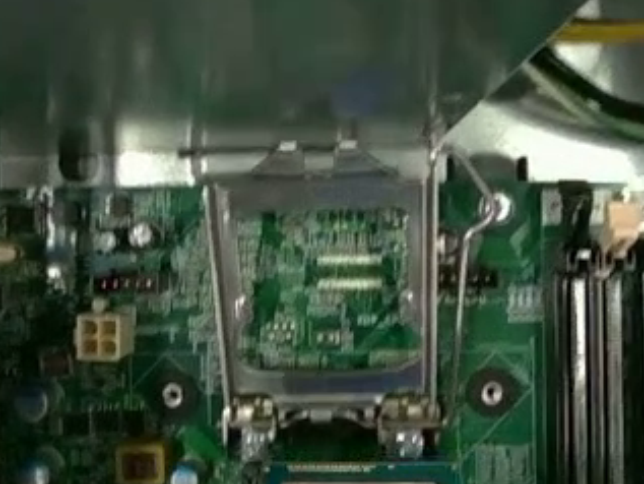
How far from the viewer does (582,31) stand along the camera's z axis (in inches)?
6.36

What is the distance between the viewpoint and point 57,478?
0.191 metres

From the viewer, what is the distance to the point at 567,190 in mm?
180

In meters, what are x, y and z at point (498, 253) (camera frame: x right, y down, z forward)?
(0.041, 0.003, 0.190)

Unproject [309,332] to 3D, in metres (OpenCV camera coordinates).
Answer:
(-0.003, 0.021, 0.190)

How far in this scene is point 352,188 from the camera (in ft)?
0.546

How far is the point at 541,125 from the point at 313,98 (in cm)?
9.5

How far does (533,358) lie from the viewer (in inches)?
7.47

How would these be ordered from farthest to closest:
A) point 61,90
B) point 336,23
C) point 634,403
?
point 634,403 > point 61,90 > point 336,23

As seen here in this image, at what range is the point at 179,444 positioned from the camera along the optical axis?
191 millimetres

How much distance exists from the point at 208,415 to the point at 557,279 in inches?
3.43

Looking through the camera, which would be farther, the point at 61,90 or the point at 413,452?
the point at 413,452

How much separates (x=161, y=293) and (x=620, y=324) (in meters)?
0.107

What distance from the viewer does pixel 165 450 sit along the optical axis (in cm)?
18.4

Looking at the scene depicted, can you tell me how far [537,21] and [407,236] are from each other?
113 millimetres

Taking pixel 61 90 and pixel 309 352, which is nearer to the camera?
pixel 61 90

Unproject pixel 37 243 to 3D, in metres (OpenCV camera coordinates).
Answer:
(-0.068, 0.000, 0.191)

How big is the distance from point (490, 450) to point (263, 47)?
0.132 metres

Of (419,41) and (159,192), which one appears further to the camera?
(159,192)

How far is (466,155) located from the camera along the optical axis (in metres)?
0.198

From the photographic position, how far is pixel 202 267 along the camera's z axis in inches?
7.50

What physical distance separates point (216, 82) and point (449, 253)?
0.308 ft

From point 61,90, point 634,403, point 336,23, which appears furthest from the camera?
point 634,403
